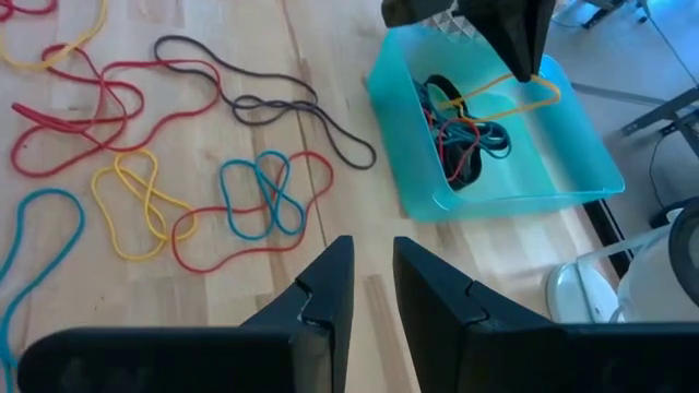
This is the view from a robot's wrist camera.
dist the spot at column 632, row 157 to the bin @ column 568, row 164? 2612 mm
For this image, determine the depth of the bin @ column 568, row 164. 435 mm
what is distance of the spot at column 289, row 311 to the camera 62 mm
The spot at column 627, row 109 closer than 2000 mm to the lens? Nope
